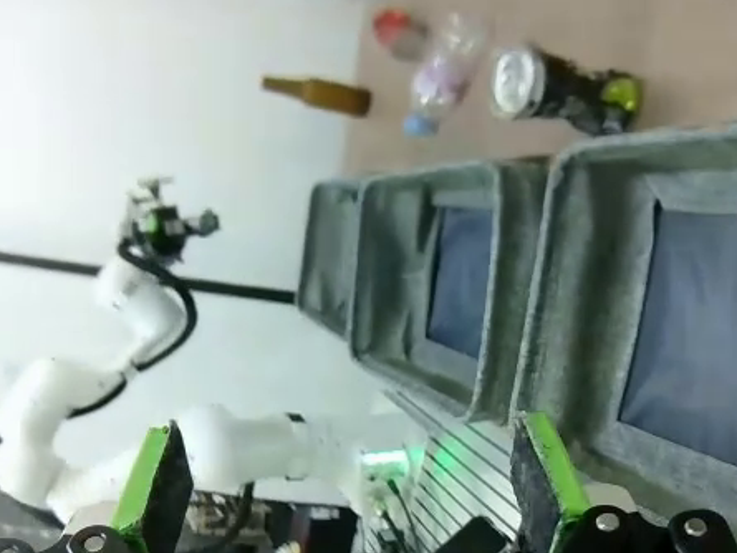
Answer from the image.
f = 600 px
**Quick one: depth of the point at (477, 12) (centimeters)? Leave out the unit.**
70.6

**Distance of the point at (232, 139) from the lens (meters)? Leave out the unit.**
1.538

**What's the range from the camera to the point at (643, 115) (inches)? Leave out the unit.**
17.3

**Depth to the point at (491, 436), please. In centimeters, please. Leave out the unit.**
82.9

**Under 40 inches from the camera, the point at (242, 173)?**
No.

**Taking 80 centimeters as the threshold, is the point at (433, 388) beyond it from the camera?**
No.

